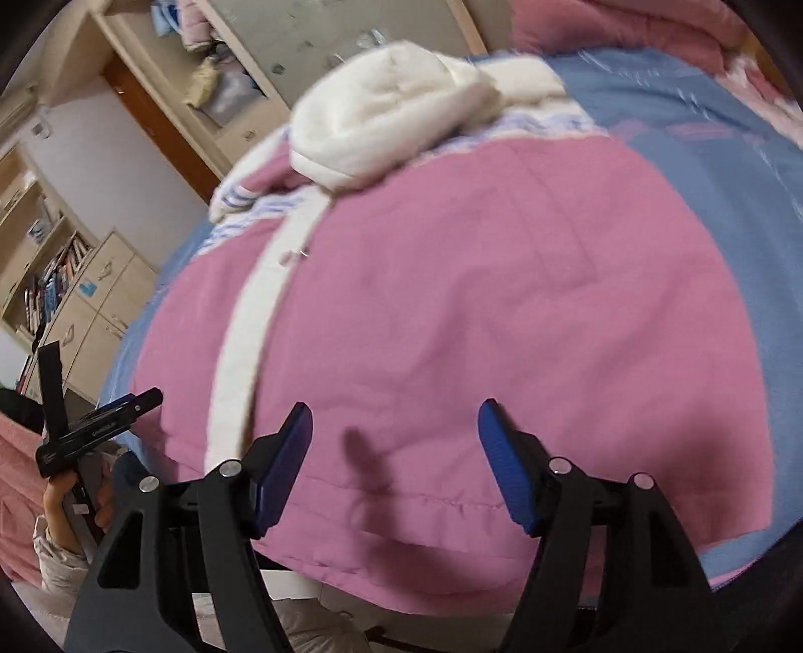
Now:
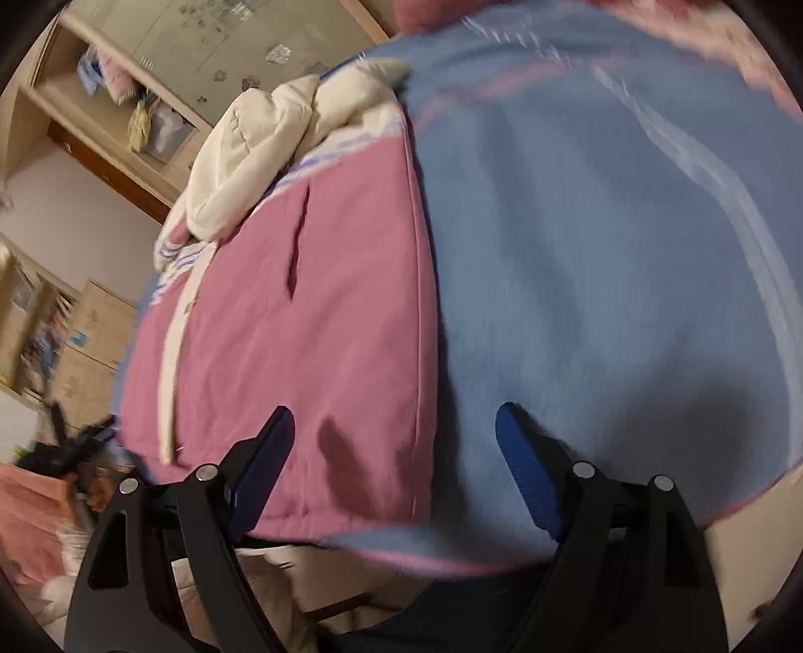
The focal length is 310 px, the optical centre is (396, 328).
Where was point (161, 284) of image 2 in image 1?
[219, 233]
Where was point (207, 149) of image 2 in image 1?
[324, 93]
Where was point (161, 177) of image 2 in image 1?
[212, 140]
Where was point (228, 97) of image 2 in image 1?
[308, 71]
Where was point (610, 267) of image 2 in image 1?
out of view
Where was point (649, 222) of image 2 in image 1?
out of view
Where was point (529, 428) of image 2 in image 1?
on the gripper
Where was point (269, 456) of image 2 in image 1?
on the gripper
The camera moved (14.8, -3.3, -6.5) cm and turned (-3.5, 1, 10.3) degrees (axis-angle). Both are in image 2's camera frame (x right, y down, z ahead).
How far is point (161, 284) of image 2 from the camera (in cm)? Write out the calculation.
Match in image 1: (219, 233)
Lens distortion: too large to triangulate
Depth ≈ 46.4 cm
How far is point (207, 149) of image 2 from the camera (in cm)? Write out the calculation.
Match in image 1: (324, 93)
Lens distortion: too large to triangulate
Depth ≈ 38.3 cm
